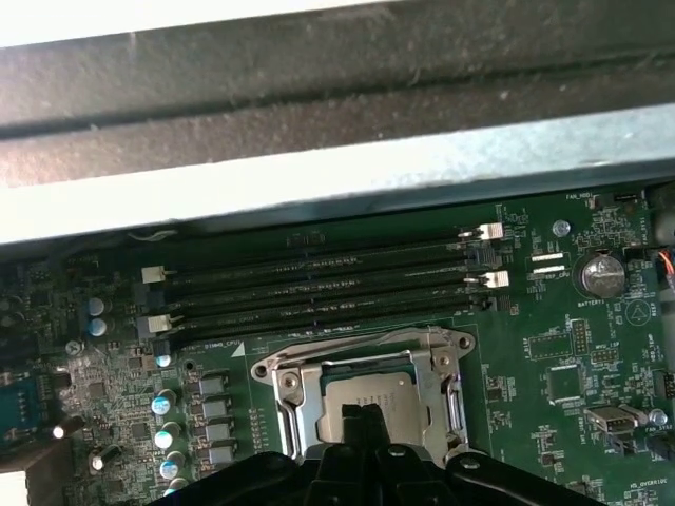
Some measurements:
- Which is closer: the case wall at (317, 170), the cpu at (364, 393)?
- The case wall
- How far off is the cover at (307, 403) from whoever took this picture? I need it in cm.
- Approximately 18.3 cm
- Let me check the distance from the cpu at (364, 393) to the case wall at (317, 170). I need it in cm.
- Approximately 15.7 cm
